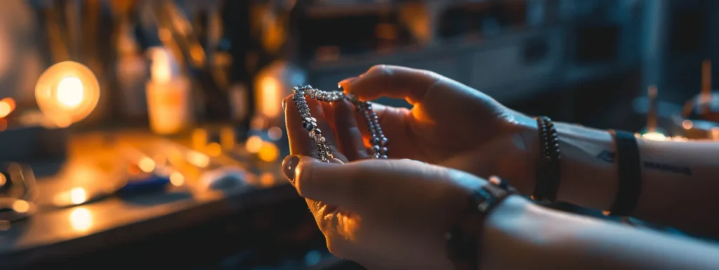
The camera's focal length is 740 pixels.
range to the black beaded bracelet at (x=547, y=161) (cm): 56
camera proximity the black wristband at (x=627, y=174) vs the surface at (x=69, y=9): black wristband at (x=627, y=174)
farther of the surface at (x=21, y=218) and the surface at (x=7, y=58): surface at (x=7, y=58)
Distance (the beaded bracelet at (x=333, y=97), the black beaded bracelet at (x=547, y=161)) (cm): 18
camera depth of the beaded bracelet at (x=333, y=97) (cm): 51
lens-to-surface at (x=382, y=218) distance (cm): 39
